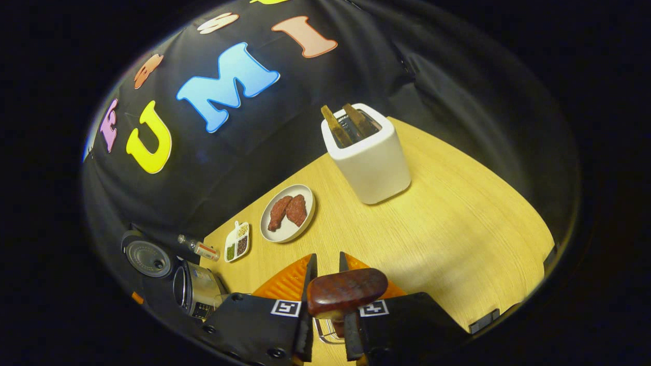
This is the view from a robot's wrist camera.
> How far does the camera sit from the wooden spoon seen at (x=346, y=291)? A rough figure will do.
7 centimetres.
> How far does the camera sit from the point at (x=264, y=226)? A rough figure will do.
48 centimetres.
> How far does the camera sit from the point at (x=233, y=148)? A rough figure will do.
59 centimetres.
> How far does the camera sit from the point at (x=309, y=195)? A rough figure will do.
48 centimetres.
> How far does the camera sit from the point at (x=279, y=237)? A rough figure will do.
44 centimetres.
> How far does the camera sit from the point at (x=276, y=201)? A rough figure will do.
55 centimetres.
